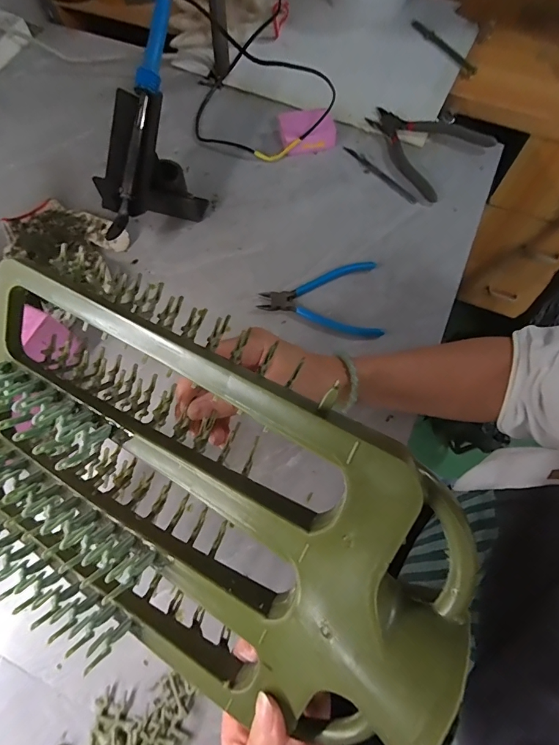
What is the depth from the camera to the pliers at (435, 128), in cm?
56.7
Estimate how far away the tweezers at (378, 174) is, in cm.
55.5
